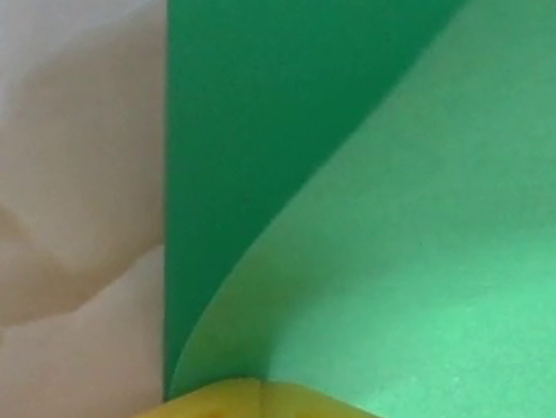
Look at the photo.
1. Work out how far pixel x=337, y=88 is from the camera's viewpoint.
86 mm
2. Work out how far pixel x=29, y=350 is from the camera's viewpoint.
83 mm
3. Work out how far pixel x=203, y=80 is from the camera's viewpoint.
79 mm
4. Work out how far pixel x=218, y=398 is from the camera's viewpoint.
87 mm
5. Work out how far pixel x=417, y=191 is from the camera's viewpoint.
95 mm
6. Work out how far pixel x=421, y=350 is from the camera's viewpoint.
105 mm
